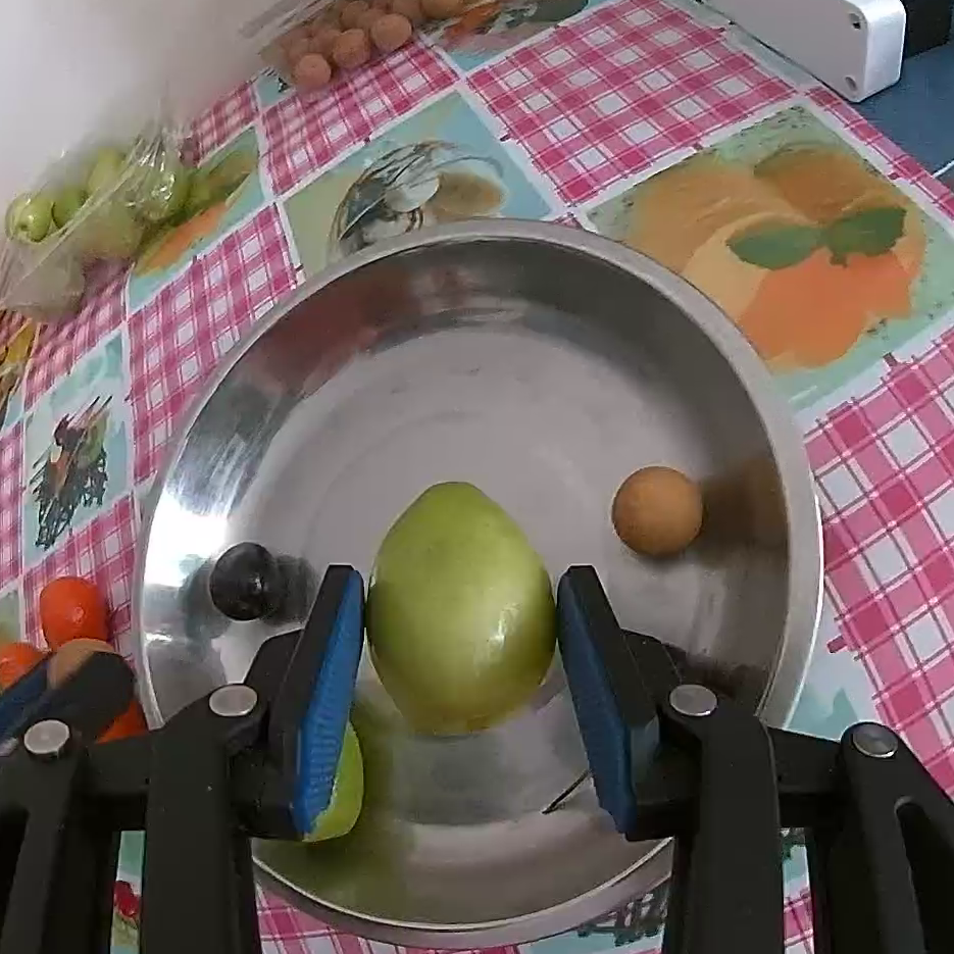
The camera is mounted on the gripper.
**is the round polished metal bowl at (534, 363) down or up from the green mango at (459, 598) in the frame
[A] up
[B] down**
A

**Estimate the width of the green mango: is it below 2 cm?
[A] Yes
[B] No**
B

**To reach where the round polished metal bowl at (534, 363) sits, must the green mango move closer to the camera or farther from the camera?
[A] farther
[B] closer**
A

